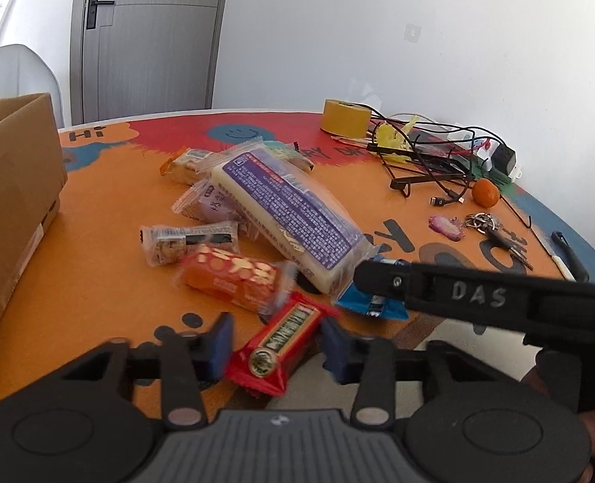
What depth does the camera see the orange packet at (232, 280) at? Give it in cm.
16.8
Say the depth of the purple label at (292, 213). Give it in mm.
202
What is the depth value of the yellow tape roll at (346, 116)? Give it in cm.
47.5
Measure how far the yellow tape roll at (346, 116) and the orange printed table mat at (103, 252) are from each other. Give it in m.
0.409
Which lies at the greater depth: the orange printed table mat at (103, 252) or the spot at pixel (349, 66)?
spot at pixel (349, 66)
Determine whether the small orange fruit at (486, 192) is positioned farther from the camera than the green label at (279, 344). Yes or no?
yes
